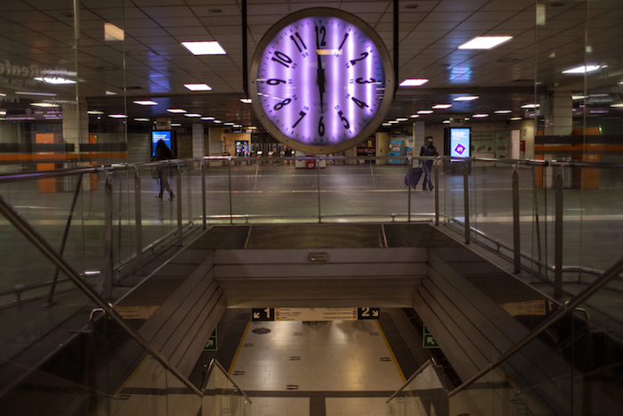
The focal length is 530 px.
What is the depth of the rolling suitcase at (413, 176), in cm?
849.2
